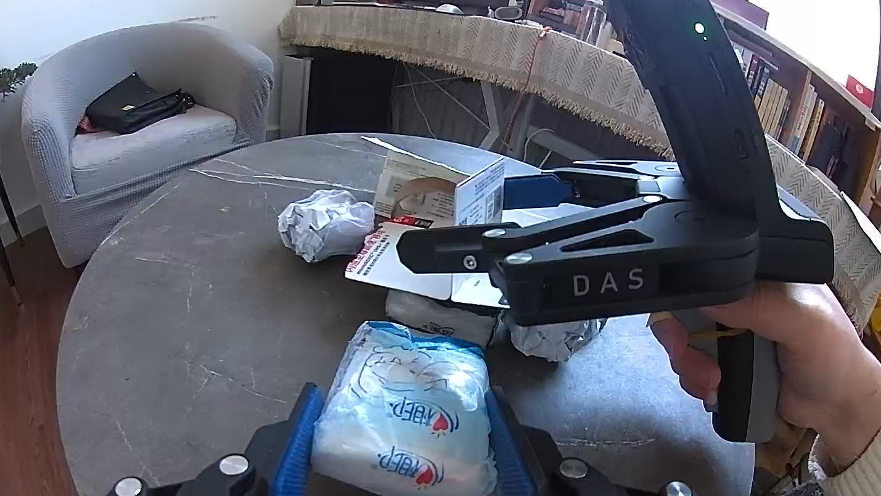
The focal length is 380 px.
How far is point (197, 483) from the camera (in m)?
0.065
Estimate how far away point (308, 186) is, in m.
0.286
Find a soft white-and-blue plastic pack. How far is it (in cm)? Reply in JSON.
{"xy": [403, 427], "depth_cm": 10.1}
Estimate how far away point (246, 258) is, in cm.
20.8
